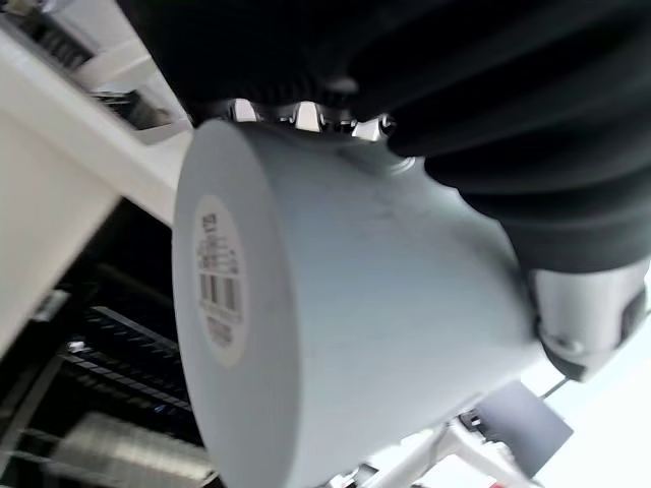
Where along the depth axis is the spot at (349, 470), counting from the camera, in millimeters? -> About 76 millimeters.
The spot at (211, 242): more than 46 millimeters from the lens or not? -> Yes.
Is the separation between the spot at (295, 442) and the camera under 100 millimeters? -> Yes.
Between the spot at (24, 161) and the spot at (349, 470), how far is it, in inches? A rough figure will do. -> About 18 inches.
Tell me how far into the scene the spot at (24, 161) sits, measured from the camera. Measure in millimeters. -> About 331 millimeters.
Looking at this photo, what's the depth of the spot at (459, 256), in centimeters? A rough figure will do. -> About 8 centimeters.
